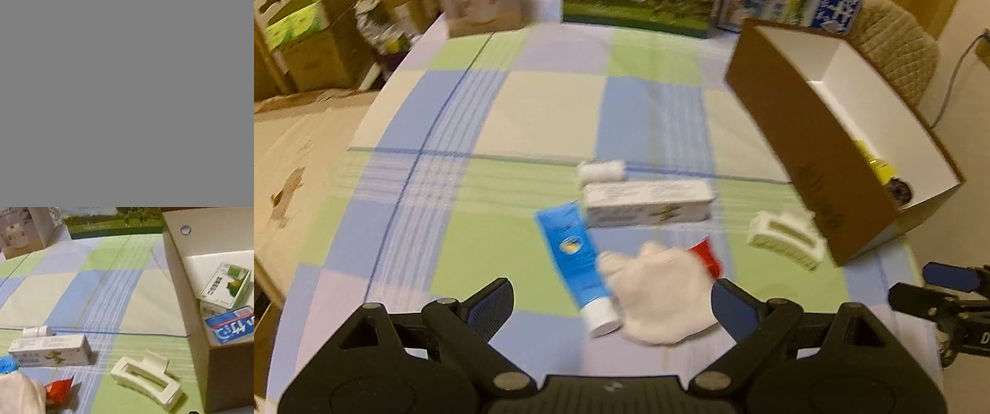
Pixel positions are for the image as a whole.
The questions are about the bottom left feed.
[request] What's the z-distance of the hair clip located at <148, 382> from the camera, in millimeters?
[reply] around 302 mm
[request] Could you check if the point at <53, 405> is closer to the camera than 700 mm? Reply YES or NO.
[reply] YES
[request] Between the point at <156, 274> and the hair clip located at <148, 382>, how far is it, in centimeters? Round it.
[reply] around 24 cm
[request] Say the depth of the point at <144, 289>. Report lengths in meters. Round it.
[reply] around 0.46 m
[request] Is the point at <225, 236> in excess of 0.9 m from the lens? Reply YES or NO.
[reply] NO
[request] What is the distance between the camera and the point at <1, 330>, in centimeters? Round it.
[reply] around 46 cm
